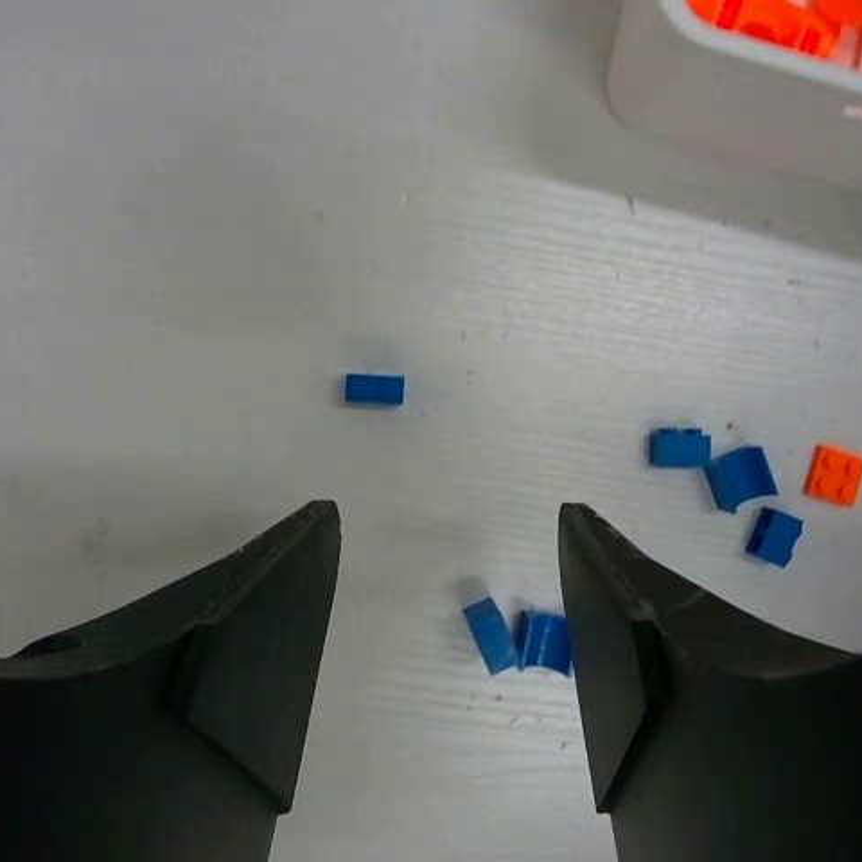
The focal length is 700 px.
Prompt: If the picture stays fixed, which way must the frame move to put the blue lego at pixel (738, 476) in the centre, right or left?
A. left
B. right
Response: B

Prompt: If this image were projected onto a see-through screen, is the blue lego at pixel (738, 476) on the left or right for viewers behind the screen?
A. left
B. right
Response: A

